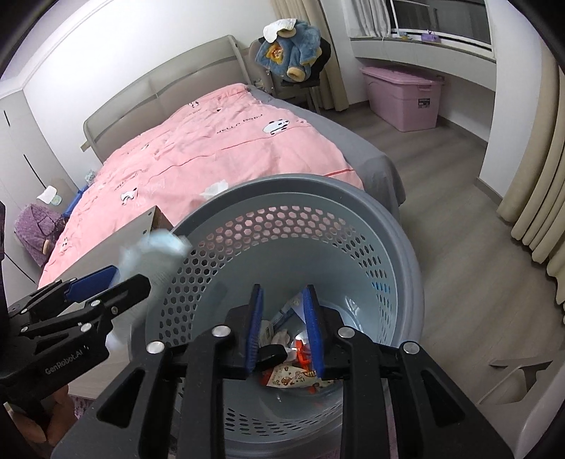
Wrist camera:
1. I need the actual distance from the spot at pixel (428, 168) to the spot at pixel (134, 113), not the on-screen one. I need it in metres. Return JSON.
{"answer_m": 2.559}
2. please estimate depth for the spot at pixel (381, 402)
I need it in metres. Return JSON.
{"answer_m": 0.041}
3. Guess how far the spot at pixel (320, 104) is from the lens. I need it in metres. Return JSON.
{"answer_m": 1.750}
